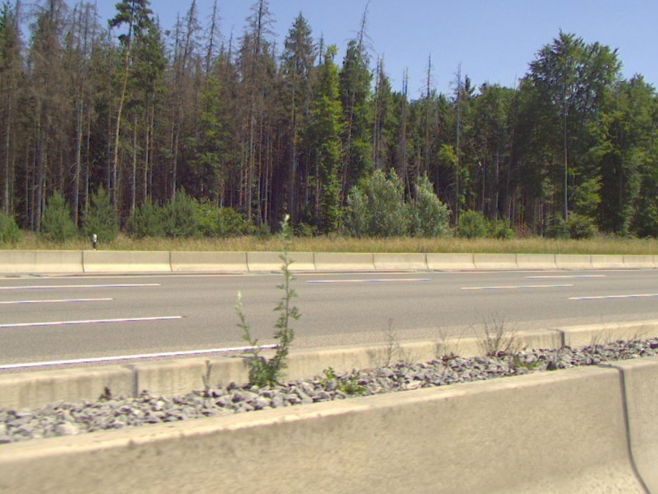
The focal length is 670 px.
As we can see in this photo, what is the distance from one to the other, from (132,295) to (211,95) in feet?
161

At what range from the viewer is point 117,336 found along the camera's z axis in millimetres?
9351

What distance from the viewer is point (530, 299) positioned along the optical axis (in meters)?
17.4

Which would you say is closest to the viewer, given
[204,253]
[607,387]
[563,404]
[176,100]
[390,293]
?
[563,404]

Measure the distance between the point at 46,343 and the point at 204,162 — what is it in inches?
2156

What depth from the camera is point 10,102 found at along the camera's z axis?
56550 mm

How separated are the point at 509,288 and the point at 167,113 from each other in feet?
203

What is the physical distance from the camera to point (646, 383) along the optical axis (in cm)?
408

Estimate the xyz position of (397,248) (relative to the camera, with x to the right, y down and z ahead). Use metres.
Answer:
(3.65, 0.06, 38.05)

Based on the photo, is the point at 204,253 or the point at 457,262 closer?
the point at 204,253

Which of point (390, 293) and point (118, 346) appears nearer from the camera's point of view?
point (118, 346)

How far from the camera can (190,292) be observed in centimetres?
1628

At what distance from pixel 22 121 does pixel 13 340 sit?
6823 centimetres

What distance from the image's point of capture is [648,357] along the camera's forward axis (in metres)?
4.20

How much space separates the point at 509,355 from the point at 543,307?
38.0ft

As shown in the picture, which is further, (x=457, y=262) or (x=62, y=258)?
(x=457, y=262)

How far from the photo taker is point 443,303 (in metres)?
15.8

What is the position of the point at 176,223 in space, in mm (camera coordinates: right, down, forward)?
(-10624, -1578, 45729)

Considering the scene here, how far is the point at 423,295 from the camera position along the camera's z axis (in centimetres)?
1765

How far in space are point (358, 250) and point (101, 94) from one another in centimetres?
4289

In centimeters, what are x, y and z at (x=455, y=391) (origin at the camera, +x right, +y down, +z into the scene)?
(54, 61, 307)

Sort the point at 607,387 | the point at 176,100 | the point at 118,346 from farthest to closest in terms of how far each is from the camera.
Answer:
the point at 176,100 → the point at 118,346 → the point at 607,387

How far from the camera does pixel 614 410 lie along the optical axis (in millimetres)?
3840
